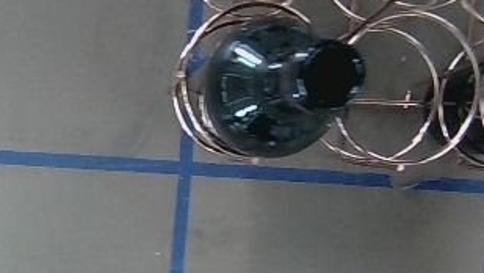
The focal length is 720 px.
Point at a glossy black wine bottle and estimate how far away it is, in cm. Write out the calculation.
Location: (251, 74)
Edge pixels: (224, 41), (326, 127)
Apparent size = √((326 − 224)² + (127 − 41)²) = 133 px
Real size ≈ 6.7 cm
Depth = focal length × real size ÷ apparent size = 720 × 6.7 ÷ 133 = 36.3 cm
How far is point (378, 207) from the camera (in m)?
0.539
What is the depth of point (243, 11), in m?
0.512
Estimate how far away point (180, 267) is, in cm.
53.8
